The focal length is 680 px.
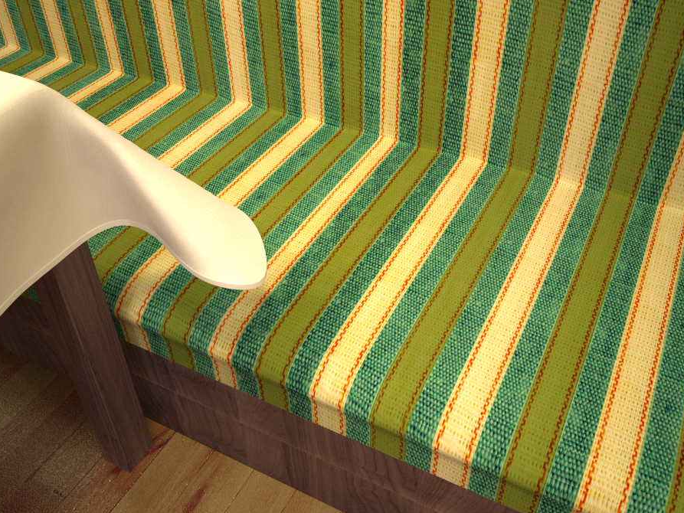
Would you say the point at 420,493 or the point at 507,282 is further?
the point at 507,282

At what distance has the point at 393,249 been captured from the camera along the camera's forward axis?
1.18 meters

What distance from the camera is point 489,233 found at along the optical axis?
1.21 m

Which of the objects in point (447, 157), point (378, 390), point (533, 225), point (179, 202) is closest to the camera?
point (179, 202)

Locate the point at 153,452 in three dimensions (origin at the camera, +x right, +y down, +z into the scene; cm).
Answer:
(-36, 37, 128)

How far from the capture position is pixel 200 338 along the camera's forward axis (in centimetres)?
107

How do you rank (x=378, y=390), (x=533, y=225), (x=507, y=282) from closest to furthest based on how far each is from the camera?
(x=378, y=390), (x=507, y=282), (x=533, y=225)

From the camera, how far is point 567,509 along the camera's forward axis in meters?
0.89

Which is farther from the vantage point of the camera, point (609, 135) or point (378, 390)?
point (609, 135)

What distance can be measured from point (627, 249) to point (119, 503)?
0.99 metres

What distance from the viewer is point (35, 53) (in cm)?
183

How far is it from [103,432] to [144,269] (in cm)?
30

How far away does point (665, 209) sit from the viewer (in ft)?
4.13

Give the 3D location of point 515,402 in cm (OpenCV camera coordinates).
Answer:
(24, 20, 94)

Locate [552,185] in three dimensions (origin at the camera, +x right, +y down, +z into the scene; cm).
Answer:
(41, -14, 132)

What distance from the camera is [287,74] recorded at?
1483 millimetres

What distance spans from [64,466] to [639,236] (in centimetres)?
112

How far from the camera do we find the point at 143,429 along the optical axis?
4.09 feet

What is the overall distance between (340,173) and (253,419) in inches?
20.3

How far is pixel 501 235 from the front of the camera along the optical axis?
3.96ft

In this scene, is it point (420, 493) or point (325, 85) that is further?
point (325, 85)

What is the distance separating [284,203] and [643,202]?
26.4 inches

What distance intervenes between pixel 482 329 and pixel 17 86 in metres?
0.72
